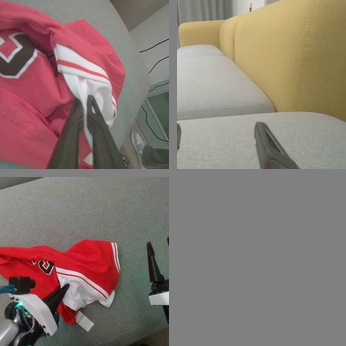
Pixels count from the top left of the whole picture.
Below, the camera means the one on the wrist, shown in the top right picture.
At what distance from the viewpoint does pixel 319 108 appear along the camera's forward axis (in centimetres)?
63.4

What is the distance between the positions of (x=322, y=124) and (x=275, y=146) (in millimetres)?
374

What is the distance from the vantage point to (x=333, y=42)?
587 mm

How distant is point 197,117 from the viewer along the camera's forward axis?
0.554 metres

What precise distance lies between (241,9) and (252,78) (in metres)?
2.041

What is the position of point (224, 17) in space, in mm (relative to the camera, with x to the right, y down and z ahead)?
(-694, -1260, 3598)

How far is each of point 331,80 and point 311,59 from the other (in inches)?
3.60

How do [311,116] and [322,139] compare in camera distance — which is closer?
[322,139]

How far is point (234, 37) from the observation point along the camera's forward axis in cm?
163.2

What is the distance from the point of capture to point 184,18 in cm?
338.8

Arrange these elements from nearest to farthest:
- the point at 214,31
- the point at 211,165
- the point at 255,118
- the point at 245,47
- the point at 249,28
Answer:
the point at 211,165 → the point at 255,118 → the point at 249,28 → the point at 245,47 → the point at 214,31

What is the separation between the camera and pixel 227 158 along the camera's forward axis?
0.276 m

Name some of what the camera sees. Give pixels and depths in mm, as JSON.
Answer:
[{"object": "yellow sofa backrest", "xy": [311, 48], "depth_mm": 587}]

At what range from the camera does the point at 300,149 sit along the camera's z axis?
326 mm

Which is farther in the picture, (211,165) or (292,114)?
(292,114)

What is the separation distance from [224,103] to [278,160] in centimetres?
54.0

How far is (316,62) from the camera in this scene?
59.5 cm

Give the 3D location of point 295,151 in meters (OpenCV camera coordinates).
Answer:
(0.057, 0.113, 0.317)
